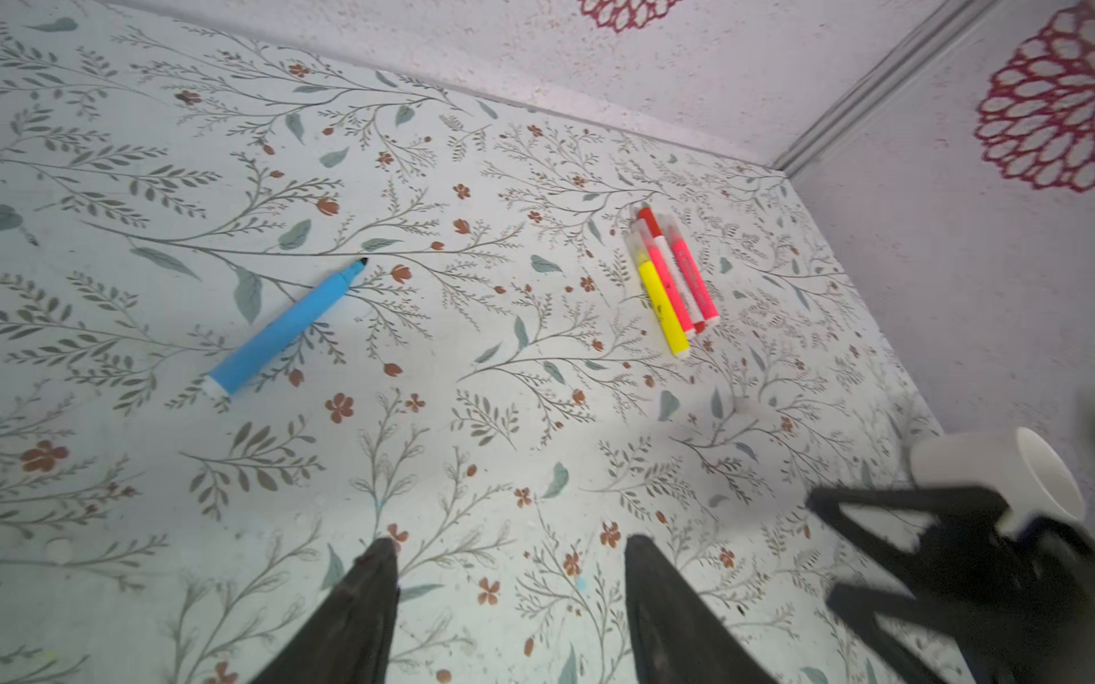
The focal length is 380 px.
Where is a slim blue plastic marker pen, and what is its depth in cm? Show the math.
Position in the image: (284, 328)
Endpoints: (219, 385), (366, 257)
Size in the image = √((366 - 219)² + (385 - 257)²) = 195 px
Real size ≈ 11.7 cm
Distance = focal length × real size / size in the image = 380 × 11.7 / 195 = 22.8 cm
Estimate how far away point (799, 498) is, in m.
0.350
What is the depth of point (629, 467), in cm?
29.6
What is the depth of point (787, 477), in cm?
35.5
